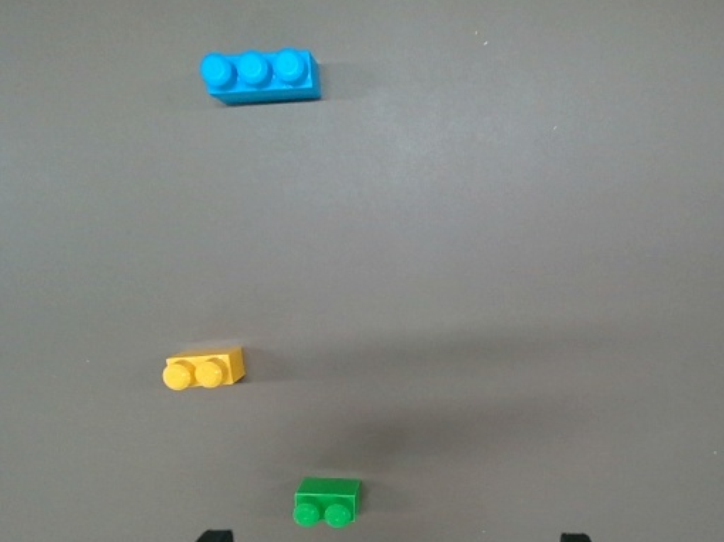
1. Give me the width of the green two-stud brick, please. Give it in mm.
Probably around 64 mm.
2. Give me the width of the block at (x=286, y=74), please. Give it in mm.
Probably around 48 mm.
3. How much does the block at (x=286, y=74) measure along its longest side, in mm?
Looks like 99 mm.
4. Which has the larger distance to the camera, the block at (x=286, y=74) or the green two-stud brick?
The green two-stud brick is farther.
